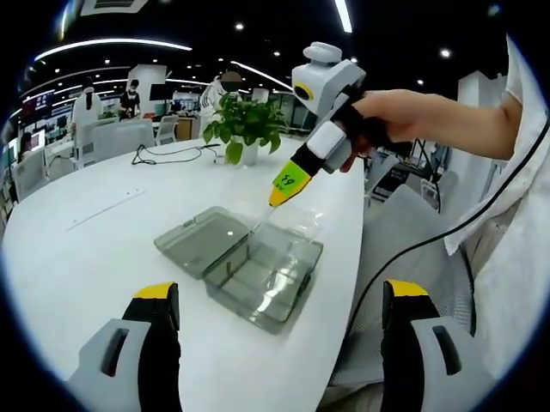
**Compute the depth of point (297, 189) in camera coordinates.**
Looks like 16.4 cm.

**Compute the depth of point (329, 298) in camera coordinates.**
Looks like 24.2 cm.

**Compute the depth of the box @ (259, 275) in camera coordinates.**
Looks like 26.6 cm.

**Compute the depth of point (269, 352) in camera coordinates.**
Looks like 15.8 cm.

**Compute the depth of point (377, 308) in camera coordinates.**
Looks like 19.6 cm.

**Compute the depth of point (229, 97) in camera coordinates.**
Looks like 63.2 cm.

